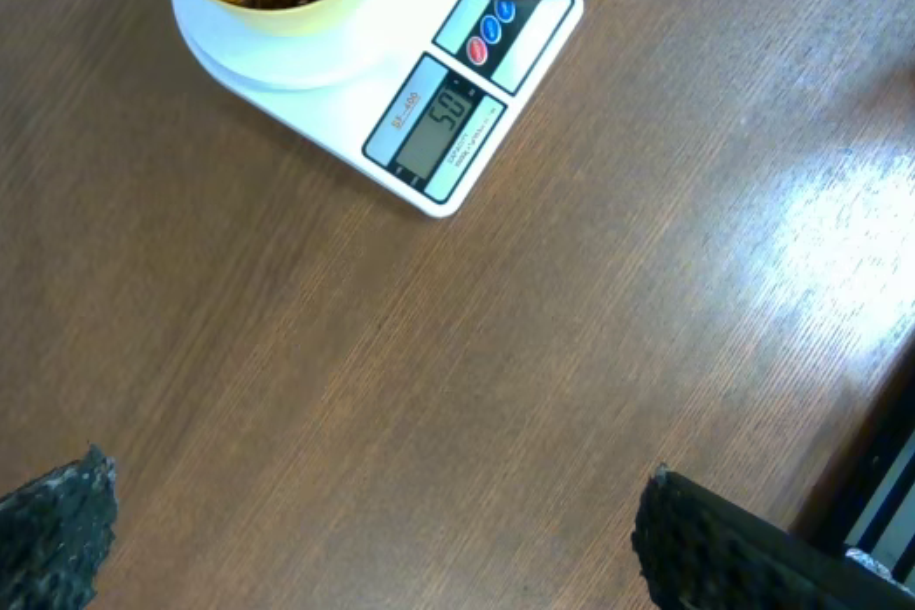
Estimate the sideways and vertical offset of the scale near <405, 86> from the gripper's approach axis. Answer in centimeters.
right by 1.2 centimetres; up by 3.8 centimetres
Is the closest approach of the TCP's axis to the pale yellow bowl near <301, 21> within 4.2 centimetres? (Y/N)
N
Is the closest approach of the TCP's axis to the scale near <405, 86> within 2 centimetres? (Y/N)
N
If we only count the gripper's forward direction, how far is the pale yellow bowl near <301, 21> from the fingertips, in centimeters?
24.0 centimetres
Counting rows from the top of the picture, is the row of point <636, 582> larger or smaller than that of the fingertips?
larger
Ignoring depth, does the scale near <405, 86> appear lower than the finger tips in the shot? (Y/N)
N
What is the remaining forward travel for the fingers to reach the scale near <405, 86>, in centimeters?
26.2 centimetres
